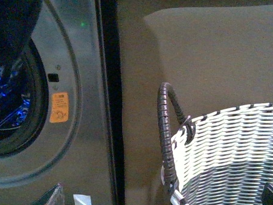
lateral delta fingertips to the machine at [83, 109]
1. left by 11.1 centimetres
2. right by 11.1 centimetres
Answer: 1.
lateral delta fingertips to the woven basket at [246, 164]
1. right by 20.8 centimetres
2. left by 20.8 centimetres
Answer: 1.
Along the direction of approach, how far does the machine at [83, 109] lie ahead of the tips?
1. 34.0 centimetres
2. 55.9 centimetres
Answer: 1.
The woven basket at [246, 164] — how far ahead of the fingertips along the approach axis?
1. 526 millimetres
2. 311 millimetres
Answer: 2.
